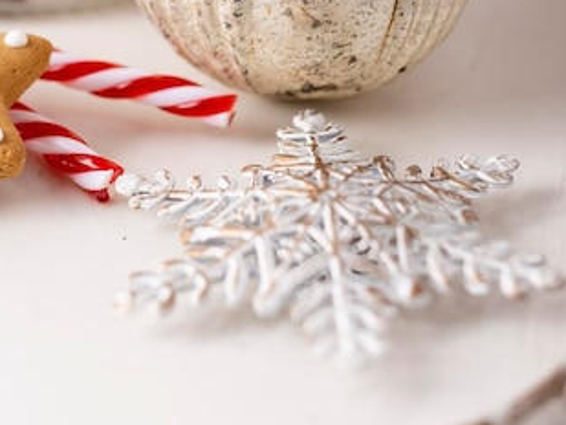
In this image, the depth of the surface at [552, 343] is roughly 41.5 centimeters.
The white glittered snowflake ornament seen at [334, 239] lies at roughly 42.5 centimeters from the camera.
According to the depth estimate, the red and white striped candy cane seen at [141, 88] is 49.5 centimeters from the camera.
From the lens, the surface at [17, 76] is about 47.5 centimeters away.
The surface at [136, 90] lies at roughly 49.6 centimeters from the camera.
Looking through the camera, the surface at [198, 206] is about 44.6 centimeters away.
